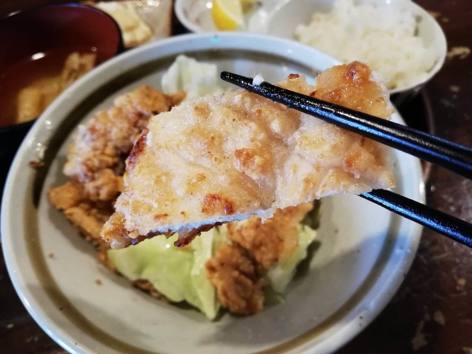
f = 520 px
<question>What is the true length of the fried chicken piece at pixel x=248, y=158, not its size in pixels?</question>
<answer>Tip to tip, the fried chicken piece at pixel x=248, y=158 measures about 87 mm.</answer>
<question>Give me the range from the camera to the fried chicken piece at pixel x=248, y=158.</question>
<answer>The range from the camera to the fried chicken piece at pixel x=248, y=158 is 156 mm.</answer>
